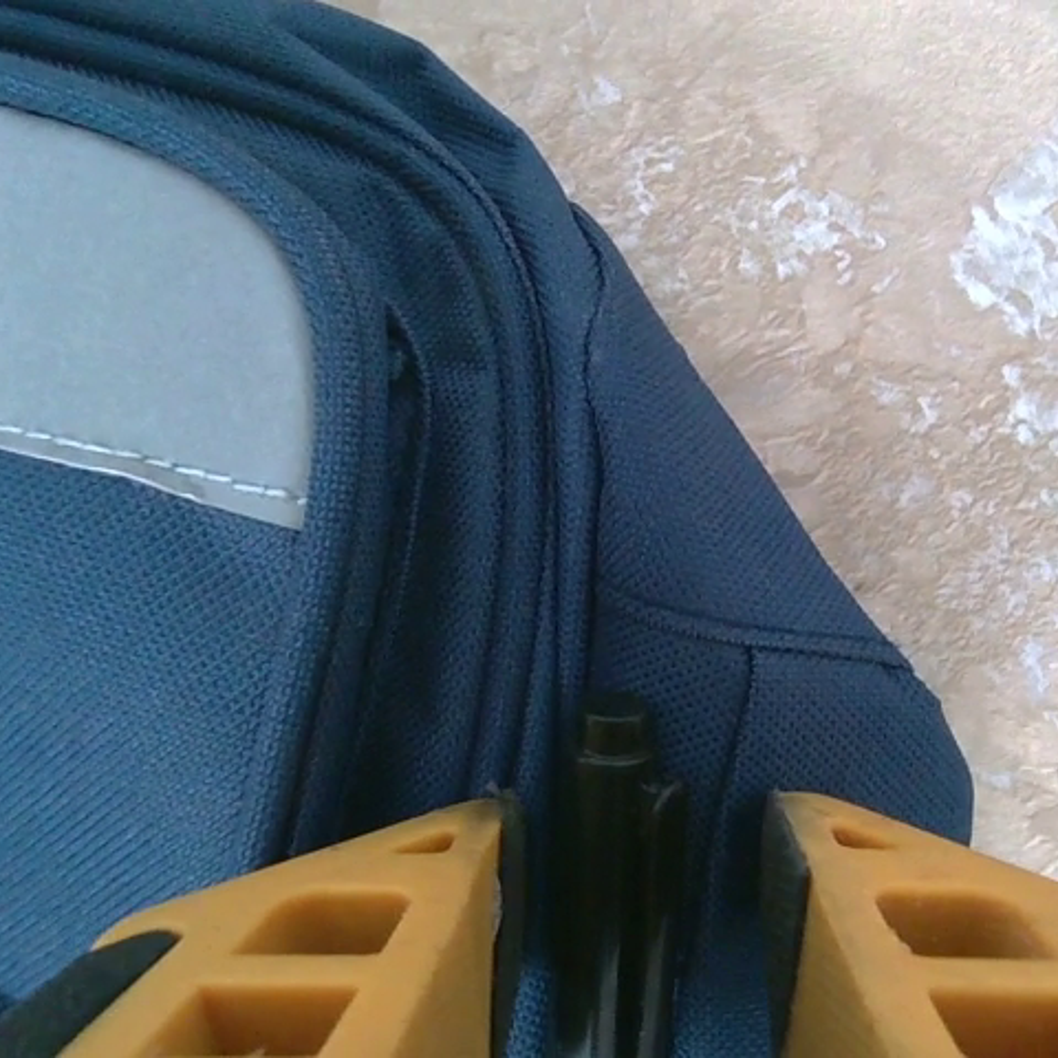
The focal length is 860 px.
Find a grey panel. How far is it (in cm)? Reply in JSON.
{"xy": [115, 287], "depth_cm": 8.4}
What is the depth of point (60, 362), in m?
0.092
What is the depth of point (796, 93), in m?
0.134
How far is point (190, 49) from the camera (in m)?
0.094
